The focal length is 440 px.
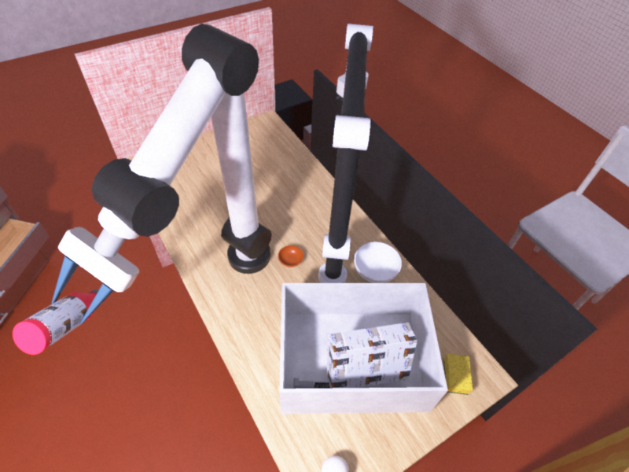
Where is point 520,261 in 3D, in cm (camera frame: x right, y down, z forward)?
(63.6, 7.9, 136.2)

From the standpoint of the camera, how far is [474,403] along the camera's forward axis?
120.8cm

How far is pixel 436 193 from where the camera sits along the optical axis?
156.8 cm

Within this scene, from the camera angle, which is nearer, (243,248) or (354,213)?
(243,248)

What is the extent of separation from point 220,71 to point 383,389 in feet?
2.58

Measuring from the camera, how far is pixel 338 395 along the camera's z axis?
1062mm

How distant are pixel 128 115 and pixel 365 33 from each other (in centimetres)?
90.5

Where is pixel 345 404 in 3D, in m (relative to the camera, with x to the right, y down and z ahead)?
(0.079, 0.427, 1.121)

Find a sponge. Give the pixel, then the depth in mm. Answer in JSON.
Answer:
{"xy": [457, 374], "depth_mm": 1216}

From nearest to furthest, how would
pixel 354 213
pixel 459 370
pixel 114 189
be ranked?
pixel 114 189 → pixel 459 370 → pixel 354 213

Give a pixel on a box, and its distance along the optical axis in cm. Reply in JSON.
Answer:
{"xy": [370, 355], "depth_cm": 111.3}

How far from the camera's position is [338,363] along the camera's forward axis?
1107 millimetres

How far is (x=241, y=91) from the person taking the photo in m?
0.93

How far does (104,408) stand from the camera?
6.146 ft

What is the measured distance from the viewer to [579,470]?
0.92m

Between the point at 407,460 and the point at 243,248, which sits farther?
the point at 243,248

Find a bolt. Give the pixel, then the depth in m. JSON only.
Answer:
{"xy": [309, 384], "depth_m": 1.194}

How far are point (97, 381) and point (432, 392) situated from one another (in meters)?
1.54

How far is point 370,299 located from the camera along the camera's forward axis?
1.29 metres

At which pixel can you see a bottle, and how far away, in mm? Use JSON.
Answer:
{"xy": [53, 322], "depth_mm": 855}

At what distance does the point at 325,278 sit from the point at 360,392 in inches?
16.75
